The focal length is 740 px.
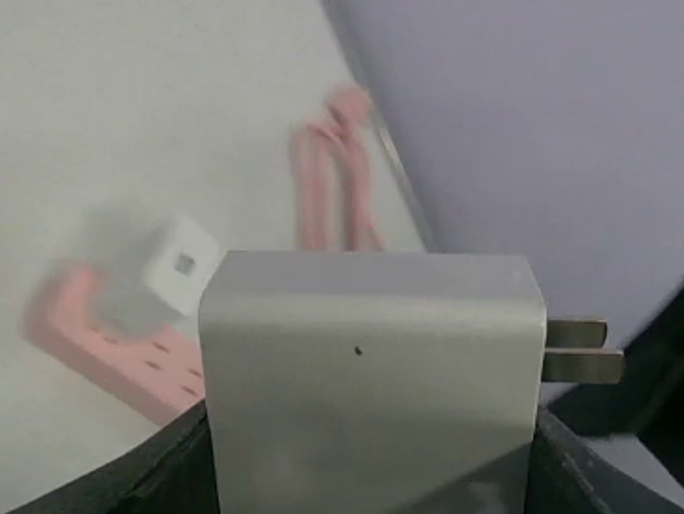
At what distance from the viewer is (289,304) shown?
116 millimetres

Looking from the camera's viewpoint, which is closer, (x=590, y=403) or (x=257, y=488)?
(x=257, y=488)

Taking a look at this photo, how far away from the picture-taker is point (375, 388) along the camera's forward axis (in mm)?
118

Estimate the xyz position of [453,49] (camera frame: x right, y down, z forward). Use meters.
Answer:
(0.120, -0.221, 0.806)

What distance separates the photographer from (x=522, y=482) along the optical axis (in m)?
0.124

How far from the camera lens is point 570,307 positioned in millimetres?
814

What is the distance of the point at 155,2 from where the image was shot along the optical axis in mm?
572

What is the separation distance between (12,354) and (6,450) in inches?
1.95

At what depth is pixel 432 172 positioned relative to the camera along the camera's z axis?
855 mm

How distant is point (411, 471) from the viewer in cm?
12.3

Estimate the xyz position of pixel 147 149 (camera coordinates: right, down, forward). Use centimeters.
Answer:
(-12.9, -7.1, 51.6)

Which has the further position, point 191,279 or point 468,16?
point 468,16

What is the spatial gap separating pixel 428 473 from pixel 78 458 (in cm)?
32.5

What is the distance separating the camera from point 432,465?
0.123m

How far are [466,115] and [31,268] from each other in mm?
529

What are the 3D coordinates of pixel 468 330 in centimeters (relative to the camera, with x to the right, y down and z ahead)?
(2.0, 1.1, 11.3)

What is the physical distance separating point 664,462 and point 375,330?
262 millimetres

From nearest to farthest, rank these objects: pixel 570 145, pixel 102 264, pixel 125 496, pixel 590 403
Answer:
pixel 125 496 → pixel 590 403 → pixel 102 264 → pixel 570 145

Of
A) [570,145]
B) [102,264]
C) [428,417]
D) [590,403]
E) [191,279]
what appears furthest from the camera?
[570,145]

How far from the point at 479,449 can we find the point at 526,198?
71.5 cm

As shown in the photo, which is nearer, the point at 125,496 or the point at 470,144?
the point at 125,496

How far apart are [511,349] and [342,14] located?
78.4 cm

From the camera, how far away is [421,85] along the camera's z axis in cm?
83.4
